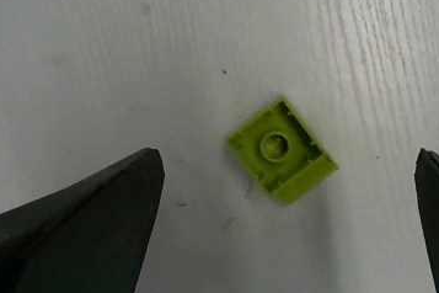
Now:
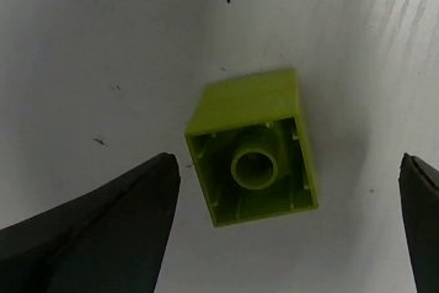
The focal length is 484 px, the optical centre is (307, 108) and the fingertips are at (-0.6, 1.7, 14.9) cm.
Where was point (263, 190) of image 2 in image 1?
[290, 162]
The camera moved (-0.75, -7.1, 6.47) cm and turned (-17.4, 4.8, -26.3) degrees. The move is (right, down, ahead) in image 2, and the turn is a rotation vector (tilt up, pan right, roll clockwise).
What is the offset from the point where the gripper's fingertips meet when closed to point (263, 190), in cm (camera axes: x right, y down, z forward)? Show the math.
Same point in image 1: (290, 162)
Lens distortion: small
Corrected for the turn = (290, 162) rotated by (17.4, -4.8, 26.3) degrees = (261, -4)
Parallax in y = -4 - 190 = -194 px
Pixels from centre = -4 - 108 = -112 px
Depth = (focal length * move down - pixels from centre * move ahead) / parallax = (484 * (-7.1) - (-112) * 6.47) / (-194) = (-3436.4 - (-724.64)) / (-194) = -2711.76 / (-194) = 14.0 cm
Right of the camera = (x - centre x) * depth / focal length = (263 - 307) * 14.0 / 484 = -1.3 cm
Down from the camera = (y - centre y) * depth / focal length = (190 - 108) * 14.0 / 484 = 2.4 cm
Offset = (right, down, depth) - fingertips = (-1.3, 2.4, 14.0) - (-0.6, 1.7, 14.9) = (-0.7, 0.7, -0.9) cm
Would closing now pinch that exact spot? yes
